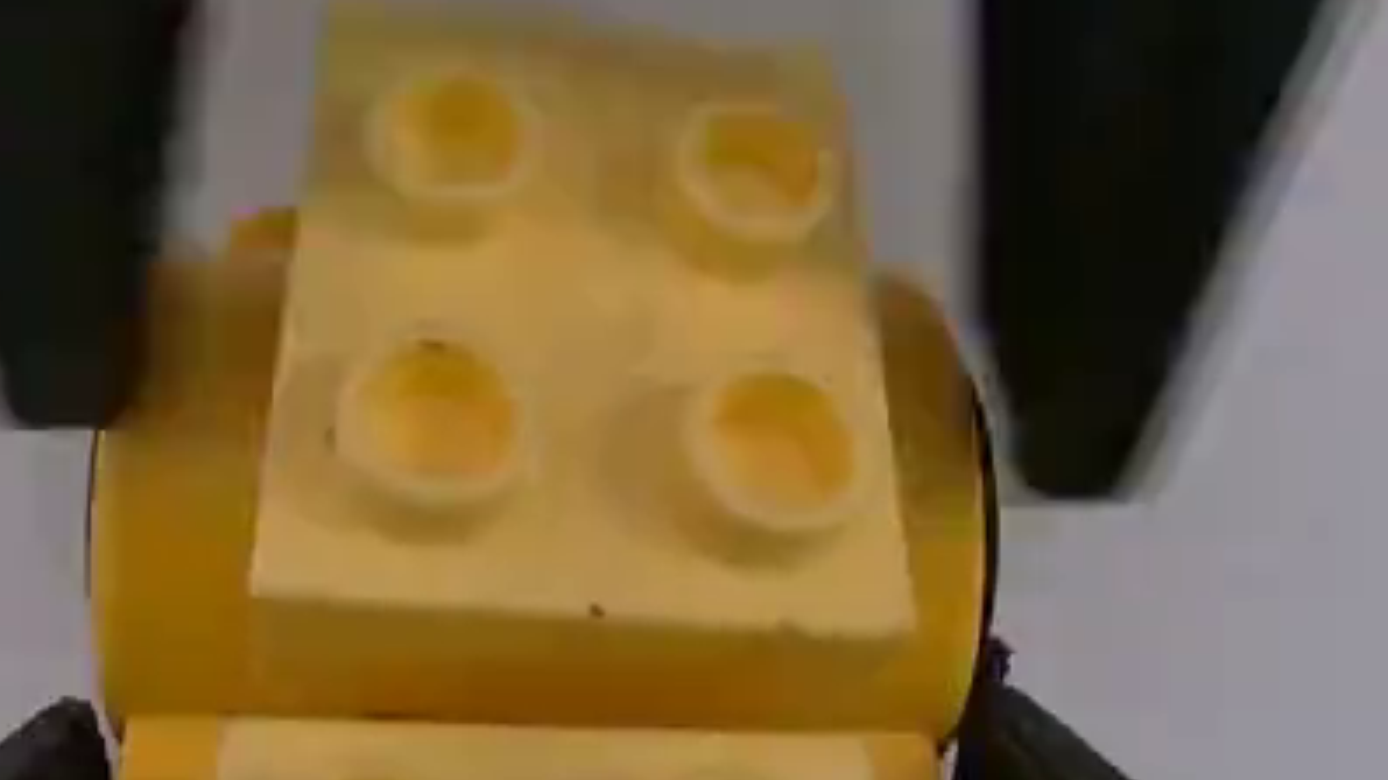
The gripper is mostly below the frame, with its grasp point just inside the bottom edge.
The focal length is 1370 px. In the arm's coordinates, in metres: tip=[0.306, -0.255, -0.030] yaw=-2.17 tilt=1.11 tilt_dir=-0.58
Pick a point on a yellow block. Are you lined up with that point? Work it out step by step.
Yellow block: at (578, 403)
Going straight down, the gripper lands at: (533, 771)
Error right in the image: about 0.003 m
Error up in the image: about 0.006 m
Image right, in the arm's axes = (cos(yaw), sin(yaw)) = (cos(-2.17), sin(-2.17)) = (-0.564, -0.826)
Image up, in the arm's axes = (-sin(yaw), cos(yaw)) = (0.826, -0.564)
Move = error right * image right + error up * image up = 0.003 * (-0.564, -0.826) + 0.006 * (0.826, -0.564) = (0.003, -0.006) m
Target = tip + move = (0.306, -0.255) + (0.003, -0.006) = (0.309, -0.261) m
Distance to move = sqrt(0.003^2 + (-0.006)^2) = 0.007 m
Lined up (within 0.02 m)? 0.007 < 0.02, so yes
